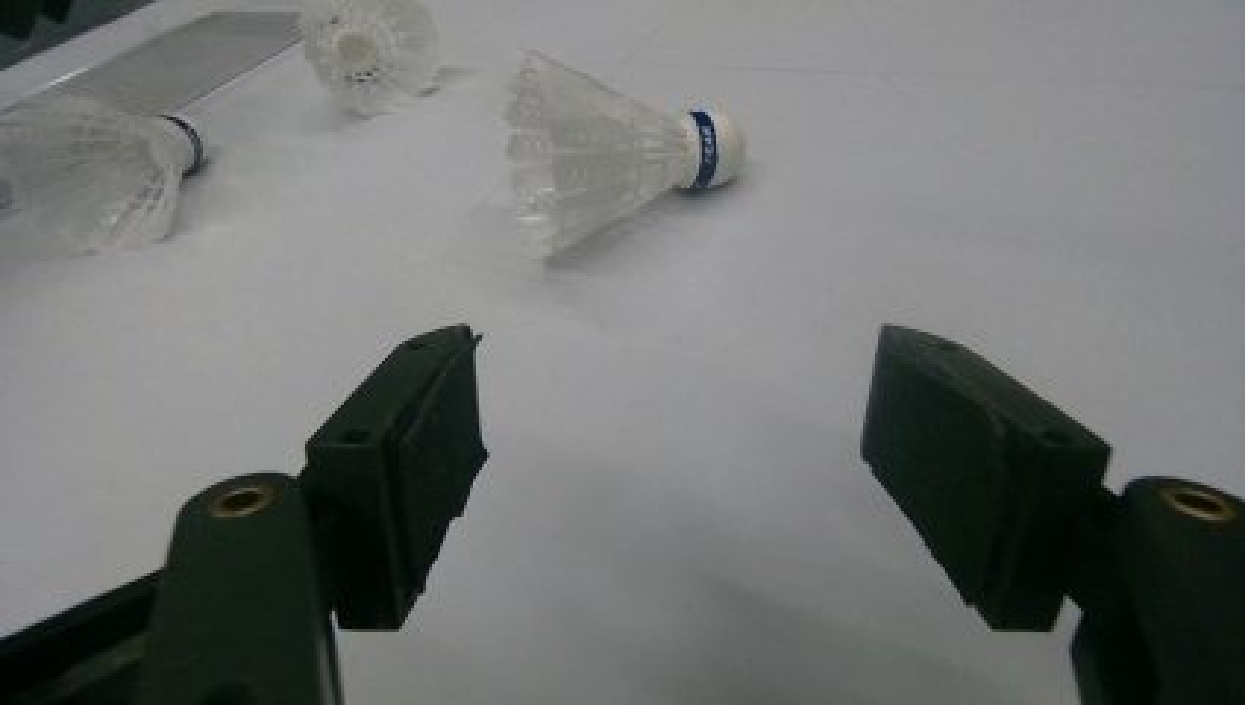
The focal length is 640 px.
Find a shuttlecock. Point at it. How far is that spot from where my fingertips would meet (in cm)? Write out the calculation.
Where the fingertips would meet: pixel (671, 389), depth ≈ 11.2 cm
Shuttlecock: pixel (368, 36), depth ≈ 31.0 cm
Ahead = object depth - fingertip depth = 31.0 - 11.2 = 19.8 cm
Right of the fingertips ≈ -13.2 cm
Down from the fingertips ≈ -16.1 cm
Total distance = sqrt(ahead^2 + right^2 + down^2) = sqrt(19.8^2 + (-13.2)^2 + (-16.1)^2) = 28.7 cm
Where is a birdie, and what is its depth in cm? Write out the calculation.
Position in the image: (98, 163)
Edge pixels: (82, 247), (108, 106)
Size in pixels = sqrt((108 - 82)^2 + (247 - 106)^2) = 143 px
Physical size ≈ 6.1 cm
Depth = focal length * physical size / size in pixels = 640 * 6.1 / 143 = 27.3 cm
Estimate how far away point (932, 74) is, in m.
0.265
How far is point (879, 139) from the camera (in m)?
0.236
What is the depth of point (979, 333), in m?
0.165
